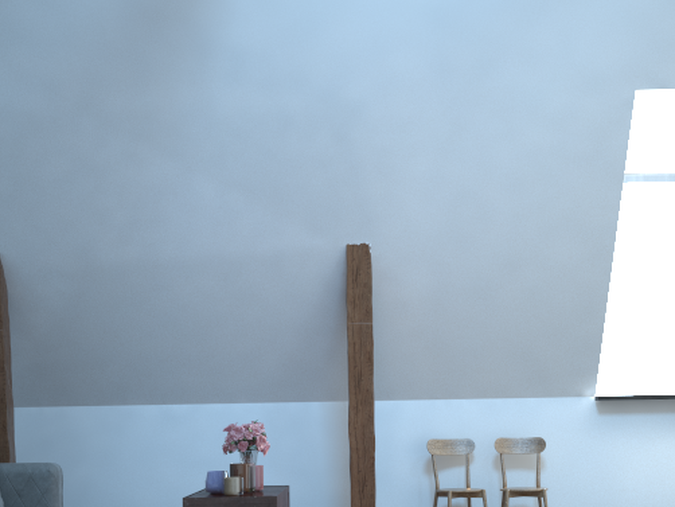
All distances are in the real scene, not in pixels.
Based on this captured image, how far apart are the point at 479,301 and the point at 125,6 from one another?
2.72 metres

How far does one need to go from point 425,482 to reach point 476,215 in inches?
72.7

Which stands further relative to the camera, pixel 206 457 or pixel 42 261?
pixel 206 457

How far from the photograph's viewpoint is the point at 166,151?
677 centimetres

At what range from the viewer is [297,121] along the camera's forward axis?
21.9 feet

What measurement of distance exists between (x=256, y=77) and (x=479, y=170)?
4.48ft

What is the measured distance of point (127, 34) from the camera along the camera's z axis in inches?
252

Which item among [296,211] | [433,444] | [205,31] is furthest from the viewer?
[433,444]

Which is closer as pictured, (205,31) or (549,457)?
(205,31)

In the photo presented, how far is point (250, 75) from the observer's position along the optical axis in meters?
6.53

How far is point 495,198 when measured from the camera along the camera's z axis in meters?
6.93

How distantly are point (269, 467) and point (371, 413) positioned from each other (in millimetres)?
976

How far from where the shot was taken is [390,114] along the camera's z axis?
6.65m

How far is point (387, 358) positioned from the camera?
7558 millimetres

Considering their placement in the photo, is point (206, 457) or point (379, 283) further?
point (206, 457)

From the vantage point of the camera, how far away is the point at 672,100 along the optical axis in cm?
678

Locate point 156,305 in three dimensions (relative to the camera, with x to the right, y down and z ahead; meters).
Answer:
(-1.11, 0.32, 7.35)

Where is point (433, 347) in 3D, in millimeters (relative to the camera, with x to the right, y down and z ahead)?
(607, 596, 7511)

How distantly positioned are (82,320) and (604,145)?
331 centimetres

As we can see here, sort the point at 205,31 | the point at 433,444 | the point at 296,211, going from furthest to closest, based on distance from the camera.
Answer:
the point at 433,444
the point at 296,211
the point at 205,31

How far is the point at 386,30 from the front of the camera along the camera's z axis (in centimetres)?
638

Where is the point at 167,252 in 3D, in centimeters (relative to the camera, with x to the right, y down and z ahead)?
(-101, -1, 714)

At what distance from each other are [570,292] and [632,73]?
4.72 ft
